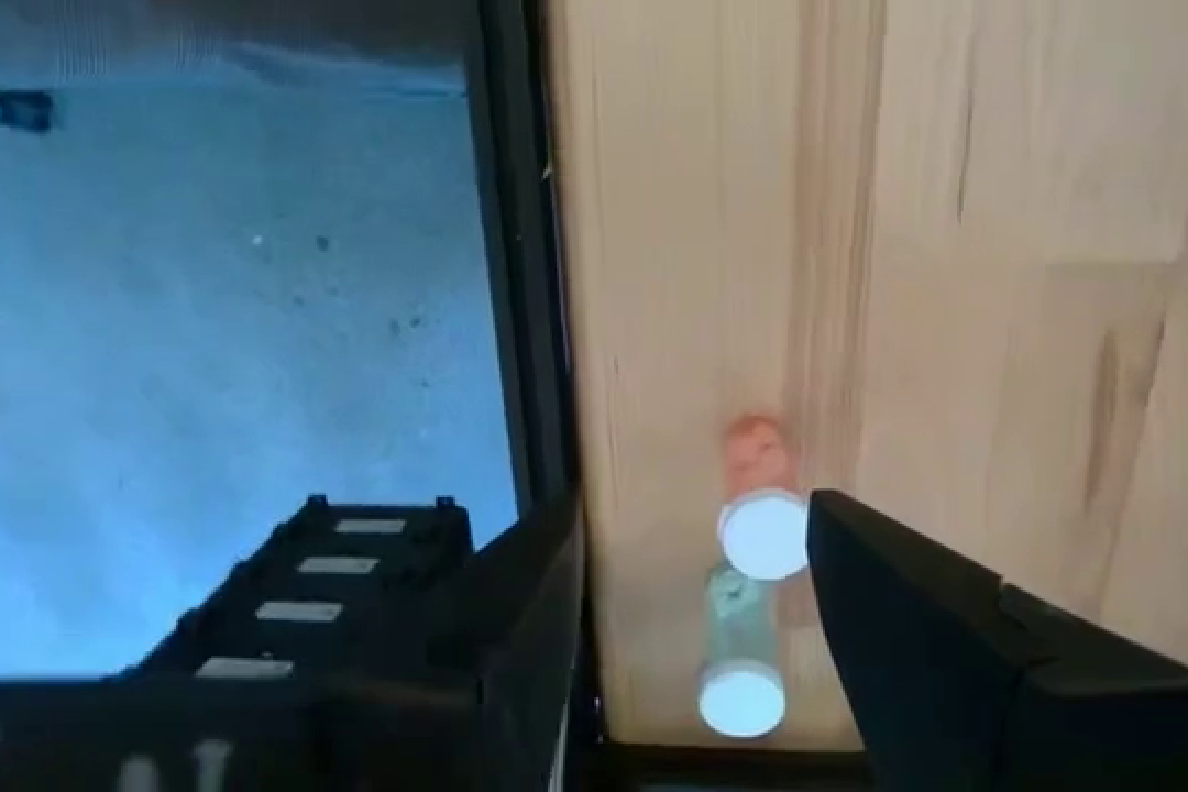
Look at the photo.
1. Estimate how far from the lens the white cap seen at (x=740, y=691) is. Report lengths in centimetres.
It's roughly 21.5 centimetres from the lens.
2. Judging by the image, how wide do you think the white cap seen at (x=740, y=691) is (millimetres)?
Something like 26 millimetres.
